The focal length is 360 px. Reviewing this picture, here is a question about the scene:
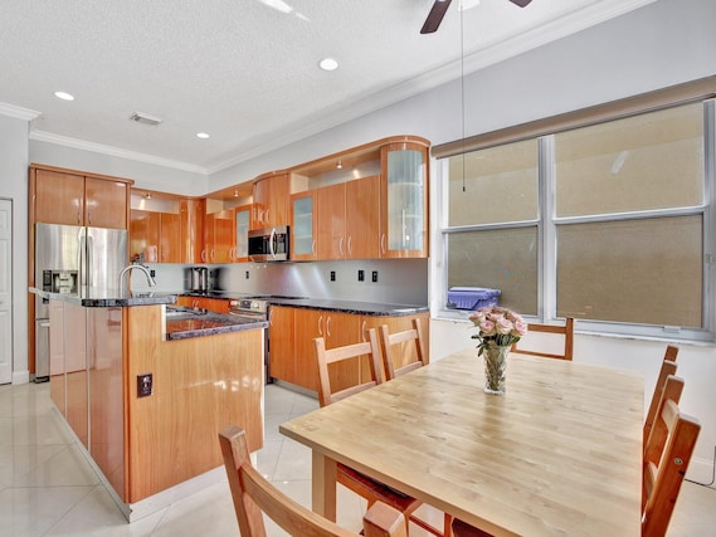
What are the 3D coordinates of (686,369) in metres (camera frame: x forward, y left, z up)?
(2.05, -1.86, -0.57)

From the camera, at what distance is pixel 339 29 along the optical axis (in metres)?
2.52

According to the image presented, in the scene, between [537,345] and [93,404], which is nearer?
[93,404]

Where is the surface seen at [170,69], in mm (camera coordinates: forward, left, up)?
(2985, 1585, 1677)

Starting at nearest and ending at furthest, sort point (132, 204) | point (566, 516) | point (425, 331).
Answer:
point (566, 516) < point (425, 331) < point (132, 204)

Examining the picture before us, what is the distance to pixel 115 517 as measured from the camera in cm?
178

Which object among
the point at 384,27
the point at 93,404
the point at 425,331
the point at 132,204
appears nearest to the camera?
the point at 93,404

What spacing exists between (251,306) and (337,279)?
1024 millimetres

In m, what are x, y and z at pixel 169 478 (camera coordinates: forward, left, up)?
(1.85, 0.99, -1.10)

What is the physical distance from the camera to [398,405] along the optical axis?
129 cm

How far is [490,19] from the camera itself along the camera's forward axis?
243cm

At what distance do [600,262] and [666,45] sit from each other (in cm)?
132

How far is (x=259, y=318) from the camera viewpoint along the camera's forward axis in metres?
2.31

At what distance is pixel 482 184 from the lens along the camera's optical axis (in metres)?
3.00

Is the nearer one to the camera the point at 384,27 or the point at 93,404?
the point at 93,404

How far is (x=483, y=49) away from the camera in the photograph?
2757mm

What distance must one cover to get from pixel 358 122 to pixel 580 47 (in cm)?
202

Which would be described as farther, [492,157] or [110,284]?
[110,284]

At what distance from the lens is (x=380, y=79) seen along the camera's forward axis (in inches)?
126

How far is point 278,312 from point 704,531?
3.26 m

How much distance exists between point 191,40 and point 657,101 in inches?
122

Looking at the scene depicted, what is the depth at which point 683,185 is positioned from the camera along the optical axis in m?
2.15

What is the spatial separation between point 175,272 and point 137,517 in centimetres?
461
